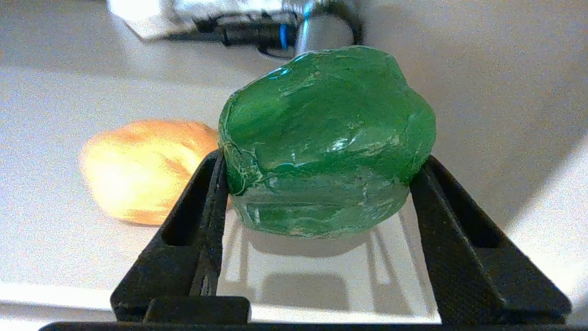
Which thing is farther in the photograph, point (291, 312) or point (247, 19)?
point (247, 19)

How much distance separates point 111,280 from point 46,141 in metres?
0.148

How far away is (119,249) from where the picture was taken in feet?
0.516

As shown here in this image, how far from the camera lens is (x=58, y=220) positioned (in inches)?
6.59

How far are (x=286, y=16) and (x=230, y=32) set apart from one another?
3.36 inches

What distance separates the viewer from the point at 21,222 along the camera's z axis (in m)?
0.164

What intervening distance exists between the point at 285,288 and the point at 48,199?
0.511ft

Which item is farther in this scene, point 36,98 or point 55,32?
point 55,32

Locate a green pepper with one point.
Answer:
[326,138]

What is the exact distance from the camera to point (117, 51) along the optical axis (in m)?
0.371

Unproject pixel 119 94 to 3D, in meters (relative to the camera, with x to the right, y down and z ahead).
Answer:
(-0.175, -0.070, 0.290)

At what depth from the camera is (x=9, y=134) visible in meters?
0.226

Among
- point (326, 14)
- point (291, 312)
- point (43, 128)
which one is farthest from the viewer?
point (326, 14)

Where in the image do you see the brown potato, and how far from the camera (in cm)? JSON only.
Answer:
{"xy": [142, 169], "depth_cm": 15.1}

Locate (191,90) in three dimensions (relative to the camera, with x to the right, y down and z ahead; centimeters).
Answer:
(-10.9, -7.9, 31.0)

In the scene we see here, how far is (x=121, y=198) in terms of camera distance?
152 millimetres

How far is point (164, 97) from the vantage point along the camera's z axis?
294 millimetres

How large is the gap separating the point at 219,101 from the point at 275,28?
0.172m

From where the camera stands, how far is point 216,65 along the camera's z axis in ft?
1.199
